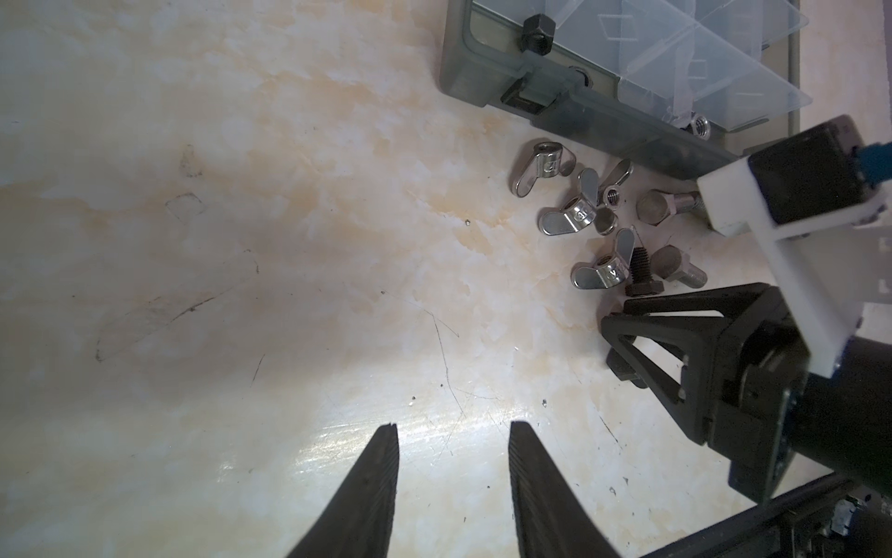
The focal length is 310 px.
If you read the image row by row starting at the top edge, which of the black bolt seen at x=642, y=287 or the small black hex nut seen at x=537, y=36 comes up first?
the small black hex nut

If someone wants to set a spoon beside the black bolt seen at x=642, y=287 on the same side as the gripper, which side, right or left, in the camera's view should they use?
left

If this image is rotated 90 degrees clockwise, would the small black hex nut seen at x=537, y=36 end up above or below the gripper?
below

